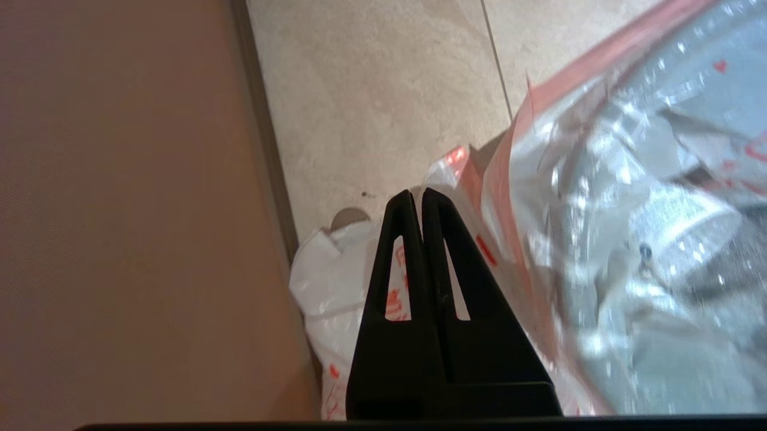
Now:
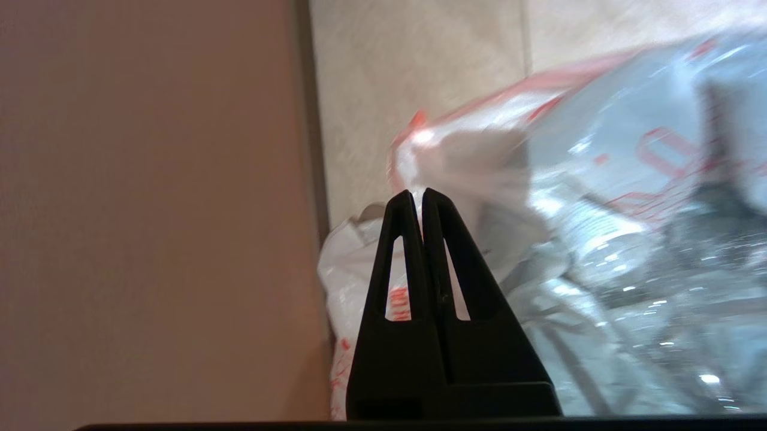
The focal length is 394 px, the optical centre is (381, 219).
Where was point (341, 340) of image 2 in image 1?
[329, 367]
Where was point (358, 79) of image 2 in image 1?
[309, 76]
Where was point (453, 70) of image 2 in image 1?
[411, 51]
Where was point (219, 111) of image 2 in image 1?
[149, 109]
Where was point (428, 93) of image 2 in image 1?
[388, 79]
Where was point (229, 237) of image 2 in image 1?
[176, 257]
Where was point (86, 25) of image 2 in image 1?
out of view
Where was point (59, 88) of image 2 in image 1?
out of view
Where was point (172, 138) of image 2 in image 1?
[86, 136]
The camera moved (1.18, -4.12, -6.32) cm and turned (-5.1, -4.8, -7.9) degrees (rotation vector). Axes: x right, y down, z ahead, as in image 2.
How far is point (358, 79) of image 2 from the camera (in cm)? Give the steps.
In image 1: (309, 76)
Lens distortion: small
Corrected for the turn = (309, 76) rotated by (5.1, 4.8, 7.9) degrees = (364, 30)
Shift in y = 30 - 79 = -49 px
Pixels from centre = 30 - 219 = -189 px
Depth = (focal length * move down - pixels from centre * move ahead) / shift = (394 * (-4.12) - (-189) * (-6.32)) / (-49) = (-1623.28 - 1194.48) / (-49) = -2817.76 / (-49) = 57.5 cm
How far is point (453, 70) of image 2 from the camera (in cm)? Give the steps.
In image 1: (411, 51)
Lens distortion: small
Corrected for the turn = (411, 51) rotated by (5.1, 4.8, 7.9) degrees = (473, 14)
Shift in y = 14 - 70 = -56 px
Pixels from centre = 14 - 219 = -205 px
Depth = (focal length * move down - pixels from centre * move ahead) / shift = (394 * (-4.12) - (-205) * (-6.32)) / (-56) = (-1623.28 - 1295.6) / (-56) = -2918.88 / (-56) = 52.1 cm
